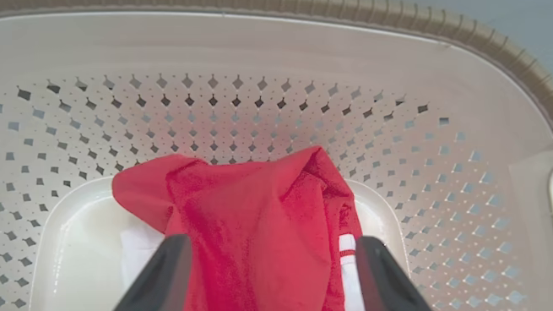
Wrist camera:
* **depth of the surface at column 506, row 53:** 16.1 cm
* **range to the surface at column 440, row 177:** 19.6 cm
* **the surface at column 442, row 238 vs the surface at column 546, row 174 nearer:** The surface at column 546, row 174
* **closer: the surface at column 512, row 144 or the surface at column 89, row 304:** The surface at column 512, row 144
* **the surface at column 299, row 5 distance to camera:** 16.2 cm
